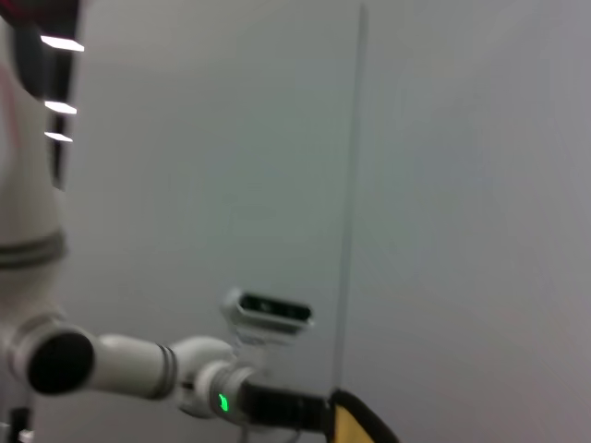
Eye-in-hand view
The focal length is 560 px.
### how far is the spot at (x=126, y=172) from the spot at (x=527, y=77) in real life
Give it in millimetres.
597

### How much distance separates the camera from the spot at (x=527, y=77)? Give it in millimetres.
840

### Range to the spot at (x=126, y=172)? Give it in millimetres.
756

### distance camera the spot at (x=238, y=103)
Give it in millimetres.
785

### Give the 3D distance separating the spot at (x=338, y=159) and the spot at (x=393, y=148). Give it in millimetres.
84

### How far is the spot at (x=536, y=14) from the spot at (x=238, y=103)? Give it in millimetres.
468

